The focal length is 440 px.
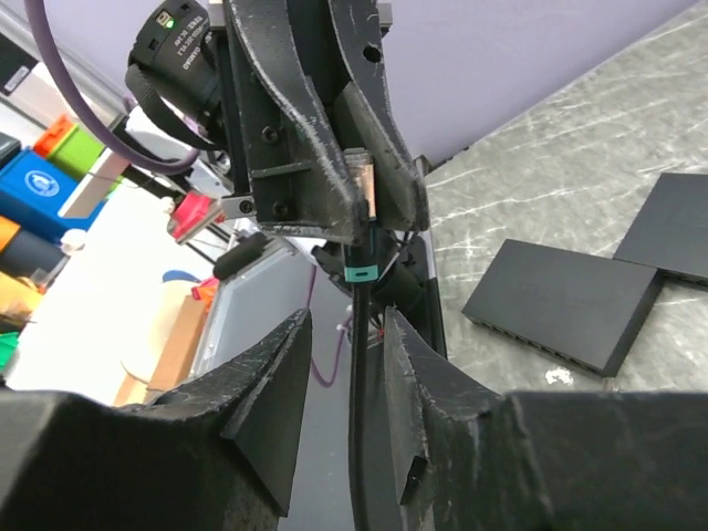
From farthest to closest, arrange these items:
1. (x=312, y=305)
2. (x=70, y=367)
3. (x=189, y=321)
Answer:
(x=70, y=367) > (x=189, y=321) > (x=312, y=305)

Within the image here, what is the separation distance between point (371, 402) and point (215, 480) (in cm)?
47.1

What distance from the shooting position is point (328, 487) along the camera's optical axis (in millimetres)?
489

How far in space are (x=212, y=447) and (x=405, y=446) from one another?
36 millimetres

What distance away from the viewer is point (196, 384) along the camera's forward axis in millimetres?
82

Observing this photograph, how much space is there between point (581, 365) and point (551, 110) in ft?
1.264

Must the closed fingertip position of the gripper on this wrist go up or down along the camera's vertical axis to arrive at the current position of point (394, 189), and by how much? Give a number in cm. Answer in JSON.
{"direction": "up", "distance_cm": 4.0}

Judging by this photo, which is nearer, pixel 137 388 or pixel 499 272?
pixel 499 272

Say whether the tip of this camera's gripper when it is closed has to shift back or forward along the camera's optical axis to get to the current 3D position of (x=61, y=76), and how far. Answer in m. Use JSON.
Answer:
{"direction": "forward", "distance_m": 0.041}

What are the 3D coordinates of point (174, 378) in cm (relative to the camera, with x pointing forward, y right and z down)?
(123.2, -53.5, 33.0)

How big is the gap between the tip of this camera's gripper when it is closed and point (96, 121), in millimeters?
162

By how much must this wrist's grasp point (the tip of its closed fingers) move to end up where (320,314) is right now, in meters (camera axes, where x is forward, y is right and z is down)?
(0.537, -0.061, 0.063)

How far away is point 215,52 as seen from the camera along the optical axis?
0.606ft

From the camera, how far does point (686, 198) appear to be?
1.230 ft

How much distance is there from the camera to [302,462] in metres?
0.536

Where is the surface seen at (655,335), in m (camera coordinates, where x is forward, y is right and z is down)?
(0.354, 0.241, 0.060)

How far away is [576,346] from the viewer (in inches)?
14.45

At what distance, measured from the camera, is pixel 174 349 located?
1283 millimetres

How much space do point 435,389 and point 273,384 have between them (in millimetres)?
35

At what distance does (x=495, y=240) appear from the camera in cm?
53.4

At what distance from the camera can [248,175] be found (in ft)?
0.581

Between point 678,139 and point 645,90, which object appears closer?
point 678,139

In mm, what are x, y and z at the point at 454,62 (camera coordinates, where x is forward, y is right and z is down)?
(640, 136, -296)

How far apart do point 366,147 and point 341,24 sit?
57 mm

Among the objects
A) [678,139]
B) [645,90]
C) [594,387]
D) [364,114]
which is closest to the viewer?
[364,114]

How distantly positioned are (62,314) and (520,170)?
2.115 meters

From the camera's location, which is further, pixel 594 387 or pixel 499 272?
pixel 499 272
